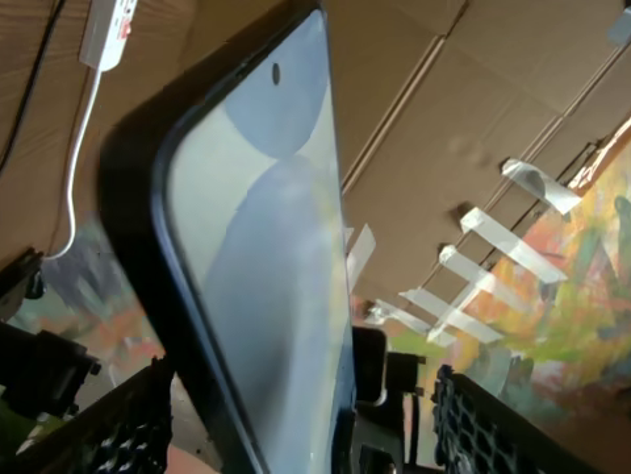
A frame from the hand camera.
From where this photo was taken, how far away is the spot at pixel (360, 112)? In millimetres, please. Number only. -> 908
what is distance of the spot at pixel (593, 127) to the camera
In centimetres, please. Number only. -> 88.4
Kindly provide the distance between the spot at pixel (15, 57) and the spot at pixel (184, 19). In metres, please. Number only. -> 0.451
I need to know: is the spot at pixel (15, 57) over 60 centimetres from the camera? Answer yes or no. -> no
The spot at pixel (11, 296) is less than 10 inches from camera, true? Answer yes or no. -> no
